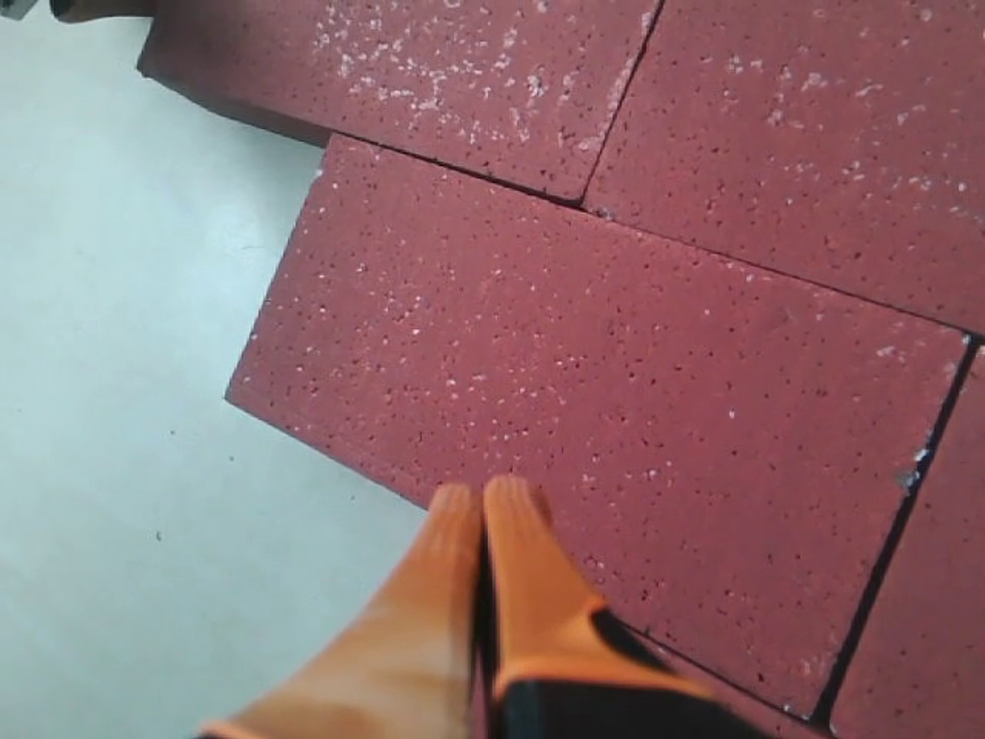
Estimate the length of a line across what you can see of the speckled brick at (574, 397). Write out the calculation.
True size ≈ 23.6 cm
Opposite edges: (278, 275), (886, 526)
Apparent size = √((886 - 278)² + (526 - 275)²) = 658 px
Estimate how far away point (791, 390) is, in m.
0.233
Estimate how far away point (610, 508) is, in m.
0.249
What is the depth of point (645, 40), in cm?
27.2
